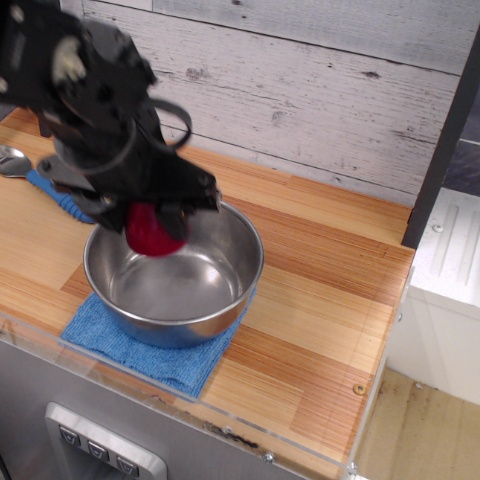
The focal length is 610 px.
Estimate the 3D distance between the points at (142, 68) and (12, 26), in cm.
8.0
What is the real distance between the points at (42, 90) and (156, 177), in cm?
11.6
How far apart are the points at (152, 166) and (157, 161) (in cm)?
0.4
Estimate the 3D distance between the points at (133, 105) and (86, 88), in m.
0.040
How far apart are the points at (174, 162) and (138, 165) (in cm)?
2.2
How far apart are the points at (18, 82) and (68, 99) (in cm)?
2.6
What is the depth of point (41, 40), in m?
0.200
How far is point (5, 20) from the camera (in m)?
0.188
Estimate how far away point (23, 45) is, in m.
0.194
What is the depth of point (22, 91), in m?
0.202
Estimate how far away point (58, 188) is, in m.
0.355
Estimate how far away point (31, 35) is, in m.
0.195
